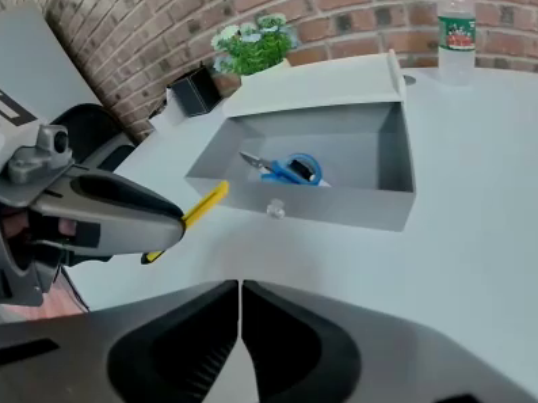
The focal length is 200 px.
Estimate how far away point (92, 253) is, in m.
0.11
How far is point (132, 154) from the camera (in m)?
0.61
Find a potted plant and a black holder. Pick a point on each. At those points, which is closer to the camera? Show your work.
Potted plant: at (250, 48), depth: about 36.1 cm
Black holder: at (195, 91), depth: about 52.2 cm
Compare the depths: 36.1 < 52.2
Answer: potted plant
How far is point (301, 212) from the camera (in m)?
0.20
